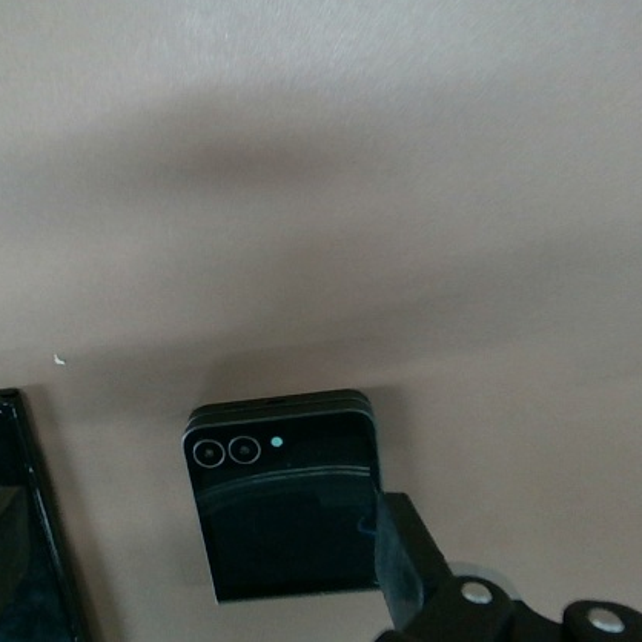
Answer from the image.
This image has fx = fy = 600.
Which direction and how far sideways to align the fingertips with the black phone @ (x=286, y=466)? Right 1.1 inches.
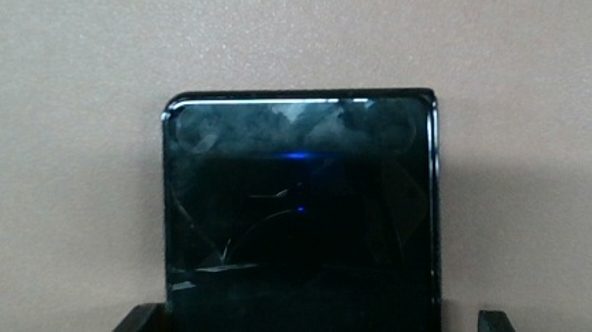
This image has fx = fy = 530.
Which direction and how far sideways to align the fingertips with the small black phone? Left 0.1 inches.
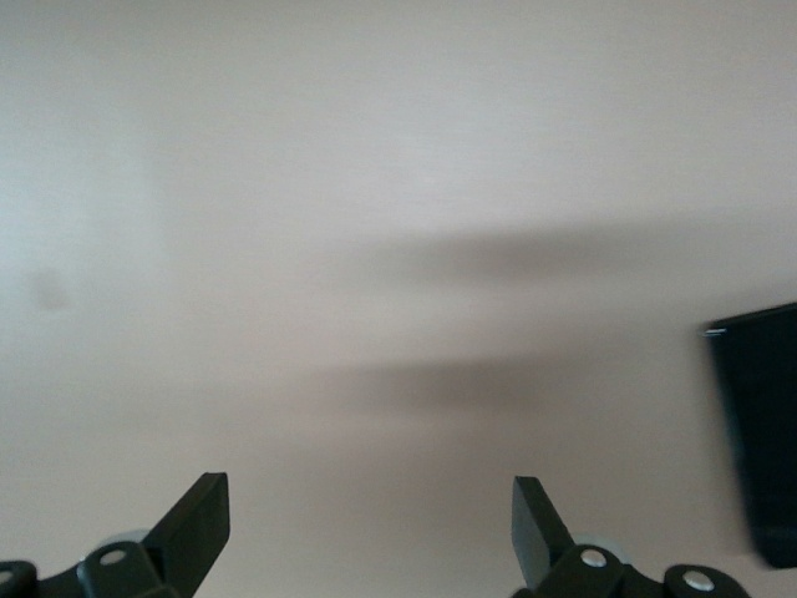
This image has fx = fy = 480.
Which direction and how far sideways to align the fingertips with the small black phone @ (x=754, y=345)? Right 8.4 inches.
